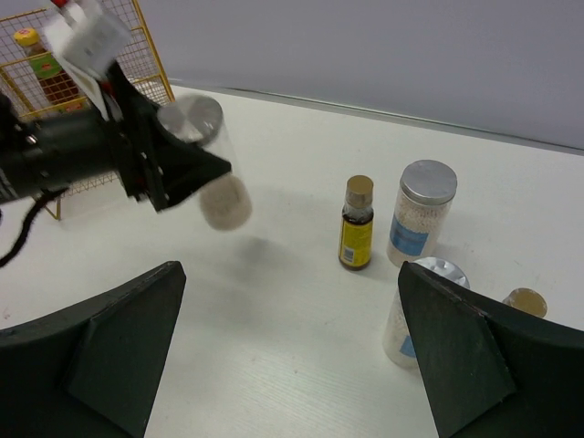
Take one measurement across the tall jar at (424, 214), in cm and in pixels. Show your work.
Real size ≈ 5.3 cm
Opposite edges: (395, 209), (444, 219)
Apparent size = √((444 - 395)² + (219 - 209)²) = 50 px
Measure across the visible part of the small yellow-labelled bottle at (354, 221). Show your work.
Real size ≈ 3.4 cm
Opposite edges: (342, 221), (372, 223)
Apparent size = √((372 - 342)² + (223 - 221)²) = 30 px
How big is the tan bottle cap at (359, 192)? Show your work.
Real size ≈ 3.4 cm
Opposite edges: (359, 175), (359, 207)
Apparent size = 207 - 175 = 32 px
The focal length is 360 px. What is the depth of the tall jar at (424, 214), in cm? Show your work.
Depth = focal length × real size / apparent size = 360 × 5.3 / 50 = 38.2 cm
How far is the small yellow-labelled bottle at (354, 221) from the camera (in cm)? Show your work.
Depth = focal length × real size / apparent size = 360 × 3.4 / 30 = 40.8 cm
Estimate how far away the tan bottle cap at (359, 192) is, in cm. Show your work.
Depth = focal length × real size / apparent size = 360 × 3.4 / 32 = 38.2 cm
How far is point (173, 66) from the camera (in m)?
0.849
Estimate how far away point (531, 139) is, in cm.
62.4
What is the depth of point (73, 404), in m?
0.076
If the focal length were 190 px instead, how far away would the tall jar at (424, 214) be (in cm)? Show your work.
Depth = focal length × real size / apparent size = 190 × 5.3 / 50 = 20.1 cm
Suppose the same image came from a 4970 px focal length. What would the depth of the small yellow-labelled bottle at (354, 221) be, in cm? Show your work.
Depth = focal length × real size / apparent size = 4970 × 3.4 / 30 = 563.3 cm
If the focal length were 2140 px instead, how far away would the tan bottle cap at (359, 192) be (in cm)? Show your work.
Depth = focal length × real size / apparent size = 2140 × 3.4 / 32 = 227.4 cm
